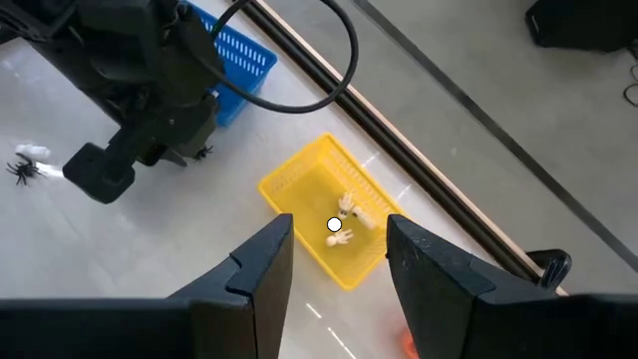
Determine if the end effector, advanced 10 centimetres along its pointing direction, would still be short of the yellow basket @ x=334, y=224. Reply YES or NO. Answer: YES.
